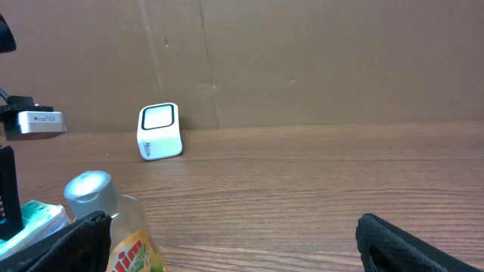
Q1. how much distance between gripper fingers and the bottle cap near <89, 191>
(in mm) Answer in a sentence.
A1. The bottle cap near <89, 191> is located 142 mm from the end effector's fingertips.

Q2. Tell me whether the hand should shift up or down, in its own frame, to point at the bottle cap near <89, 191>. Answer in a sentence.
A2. In the gripper's own frame, pointing straight at the bottle cap near <89, 191> requires the gripper to move down.

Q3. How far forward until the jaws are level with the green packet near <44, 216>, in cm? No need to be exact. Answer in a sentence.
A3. Looking down the gripper's axis, the fingertips are behind the green packet near <44, 216> by 11 cm.

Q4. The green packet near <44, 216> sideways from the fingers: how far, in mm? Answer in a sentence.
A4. To be in line with the green packet near <44, 216>, the fingertips should slide 192 mm left.

